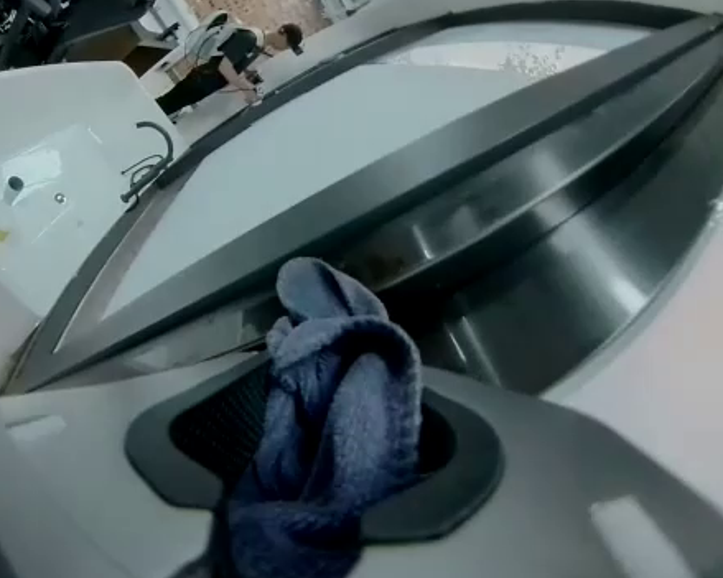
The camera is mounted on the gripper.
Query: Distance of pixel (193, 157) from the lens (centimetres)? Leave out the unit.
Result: 127.2
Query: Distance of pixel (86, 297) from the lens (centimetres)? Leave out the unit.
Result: 64.2
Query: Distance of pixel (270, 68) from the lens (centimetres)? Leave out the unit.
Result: 178.1
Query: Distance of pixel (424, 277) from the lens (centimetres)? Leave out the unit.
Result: 13.6
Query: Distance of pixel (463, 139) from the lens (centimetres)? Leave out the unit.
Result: 16.2
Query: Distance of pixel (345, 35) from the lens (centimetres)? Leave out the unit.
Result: 171.6
